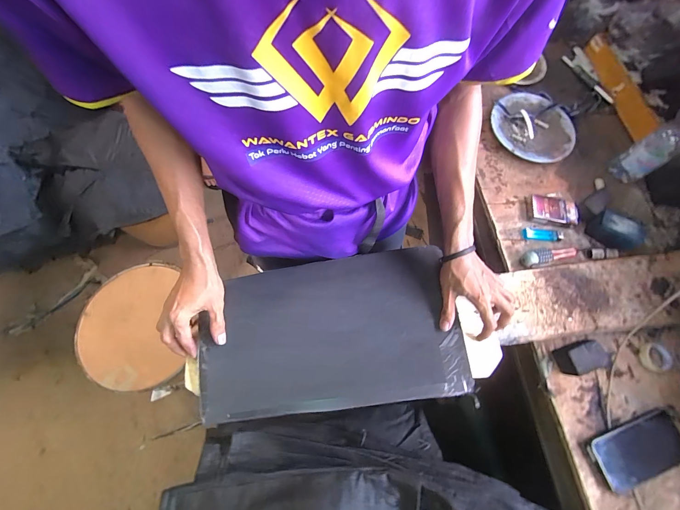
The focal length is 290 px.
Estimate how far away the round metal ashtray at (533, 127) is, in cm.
68.7
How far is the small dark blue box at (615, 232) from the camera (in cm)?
59.0
